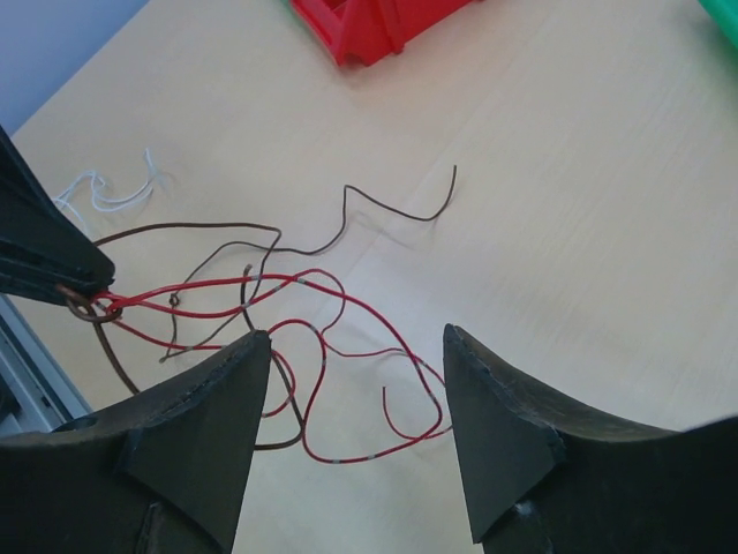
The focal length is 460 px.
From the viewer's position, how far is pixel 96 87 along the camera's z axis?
0.536m

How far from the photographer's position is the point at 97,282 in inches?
4.94

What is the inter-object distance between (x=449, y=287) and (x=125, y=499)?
0.246m

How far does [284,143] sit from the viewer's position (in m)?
0.397

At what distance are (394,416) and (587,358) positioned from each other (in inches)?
4.44

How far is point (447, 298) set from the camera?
0.290m

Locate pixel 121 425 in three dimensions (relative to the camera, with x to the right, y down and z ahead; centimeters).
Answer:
(-4.0, 2.3, 7.2)

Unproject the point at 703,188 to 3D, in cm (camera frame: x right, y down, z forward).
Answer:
(20.0, -5.5, 27.0)

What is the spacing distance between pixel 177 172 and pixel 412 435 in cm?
32.3

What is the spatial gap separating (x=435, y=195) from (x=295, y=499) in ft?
0.714

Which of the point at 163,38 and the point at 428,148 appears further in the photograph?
the point at 163,38

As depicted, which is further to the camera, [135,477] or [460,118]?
[460,118]

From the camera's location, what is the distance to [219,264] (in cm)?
36.0

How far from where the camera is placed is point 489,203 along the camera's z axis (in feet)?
1.018

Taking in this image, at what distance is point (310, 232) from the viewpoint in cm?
34.6

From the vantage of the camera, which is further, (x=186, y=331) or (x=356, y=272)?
(x=186, y=331)

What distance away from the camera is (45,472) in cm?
4.8
